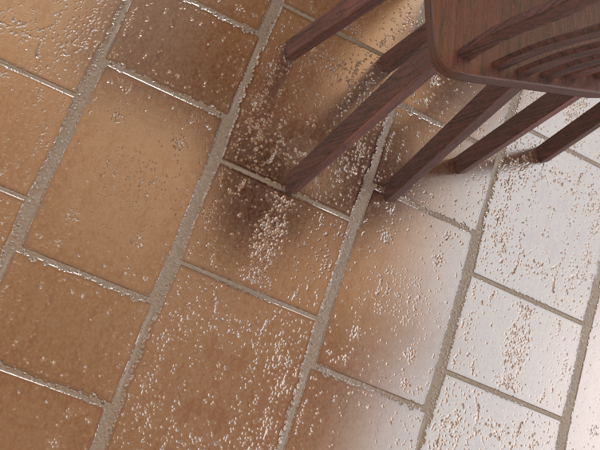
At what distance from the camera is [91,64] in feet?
6.05

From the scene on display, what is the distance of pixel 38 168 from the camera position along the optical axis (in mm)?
1752

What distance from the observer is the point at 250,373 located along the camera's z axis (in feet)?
6.05

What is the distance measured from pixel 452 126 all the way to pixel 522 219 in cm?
66

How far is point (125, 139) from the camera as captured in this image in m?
1.84

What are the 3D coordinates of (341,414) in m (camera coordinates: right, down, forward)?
(0.11, 0.51, 1.91)

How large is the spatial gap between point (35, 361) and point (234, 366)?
0.49m

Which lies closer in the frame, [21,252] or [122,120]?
[21,252]

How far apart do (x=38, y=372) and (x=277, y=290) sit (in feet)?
2.09

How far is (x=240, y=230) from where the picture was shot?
1902 millimetres

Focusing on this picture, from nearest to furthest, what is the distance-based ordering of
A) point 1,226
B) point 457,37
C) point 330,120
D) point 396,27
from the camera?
point 457,37 < point 1,226 < point 330,120 < point 396,27

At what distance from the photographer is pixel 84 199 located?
1.78m

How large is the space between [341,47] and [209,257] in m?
0.75

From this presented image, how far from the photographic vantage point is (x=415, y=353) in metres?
2.01

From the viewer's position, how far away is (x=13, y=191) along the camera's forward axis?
1721mm

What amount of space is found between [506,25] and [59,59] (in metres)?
1.22

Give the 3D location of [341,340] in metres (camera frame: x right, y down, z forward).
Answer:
(0.11, 0.32, 1.94)

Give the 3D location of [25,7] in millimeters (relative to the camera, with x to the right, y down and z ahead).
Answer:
(-715, -566, 1812)

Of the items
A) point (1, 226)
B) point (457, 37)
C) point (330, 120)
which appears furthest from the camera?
point (330, 120)

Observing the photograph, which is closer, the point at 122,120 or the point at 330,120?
the point at 122,120

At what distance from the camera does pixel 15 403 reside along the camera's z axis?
1639mm

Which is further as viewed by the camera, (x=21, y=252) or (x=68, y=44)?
(x=68, y=44)

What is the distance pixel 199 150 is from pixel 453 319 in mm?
877
